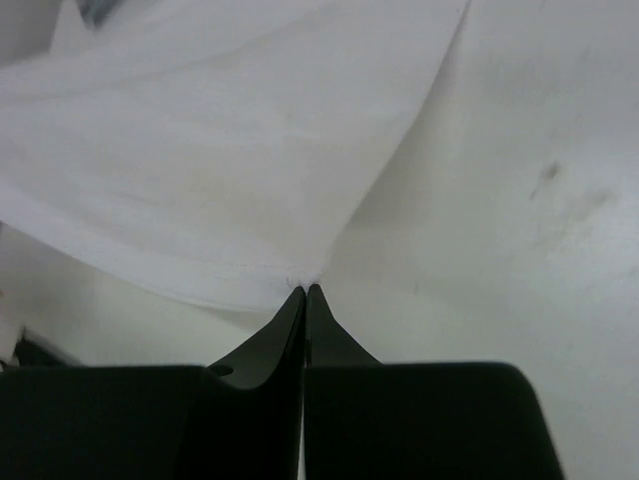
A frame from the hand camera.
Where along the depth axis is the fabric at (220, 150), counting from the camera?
377 millimeters.
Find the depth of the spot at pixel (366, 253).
303 millimeters.
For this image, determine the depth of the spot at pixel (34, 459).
30 millimeters.
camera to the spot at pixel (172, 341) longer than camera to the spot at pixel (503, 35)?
Yes.
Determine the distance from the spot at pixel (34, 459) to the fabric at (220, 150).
371 millimeters.
